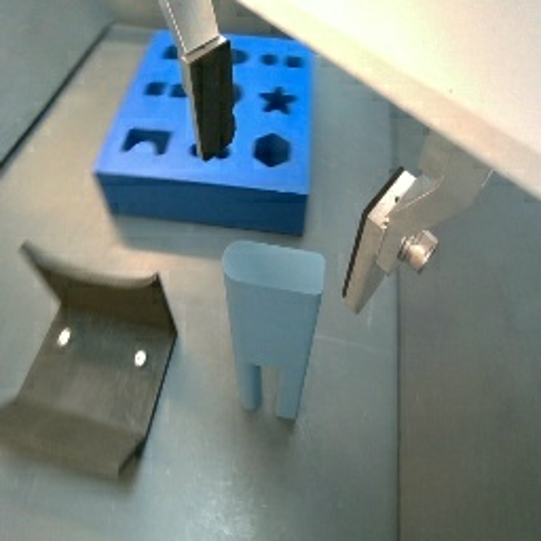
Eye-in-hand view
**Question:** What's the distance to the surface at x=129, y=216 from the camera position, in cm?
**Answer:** 38.4 centimetres

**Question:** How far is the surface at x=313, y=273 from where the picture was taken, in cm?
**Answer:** 16.6 centimetres

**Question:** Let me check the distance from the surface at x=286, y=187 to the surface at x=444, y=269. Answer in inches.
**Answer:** 6.3 inches

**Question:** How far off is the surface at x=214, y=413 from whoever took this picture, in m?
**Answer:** 0.286 metres

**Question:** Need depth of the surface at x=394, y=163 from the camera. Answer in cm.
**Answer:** 42.5 centimetres

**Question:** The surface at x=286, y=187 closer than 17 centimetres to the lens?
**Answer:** no

